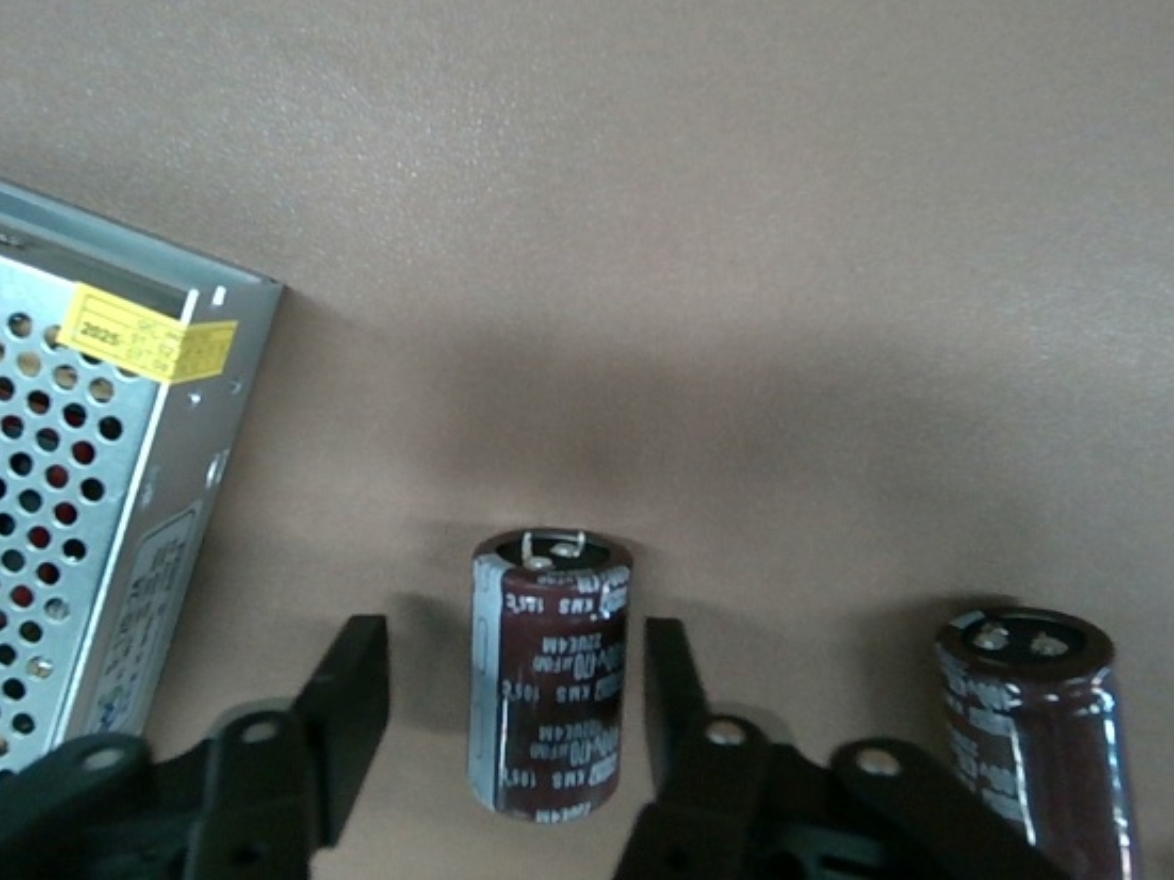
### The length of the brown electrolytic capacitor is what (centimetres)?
5.3

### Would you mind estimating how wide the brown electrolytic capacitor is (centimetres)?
2.8

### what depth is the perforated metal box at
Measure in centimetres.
13.6

